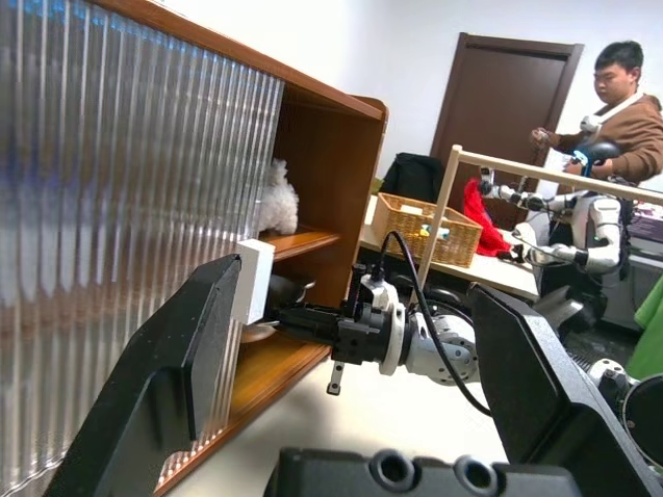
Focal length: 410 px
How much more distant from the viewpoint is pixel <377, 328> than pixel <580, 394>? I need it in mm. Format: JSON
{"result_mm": 296}
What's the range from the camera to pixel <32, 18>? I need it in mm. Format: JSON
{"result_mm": 147}
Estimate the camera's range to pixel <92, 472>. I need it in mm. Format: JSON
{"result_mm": 57}
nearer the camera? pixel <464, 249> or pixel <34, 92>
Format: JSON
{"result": "pixel <34, 92>"}
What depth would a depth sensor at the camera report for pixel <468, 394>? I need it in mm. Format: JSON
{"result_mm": 335}
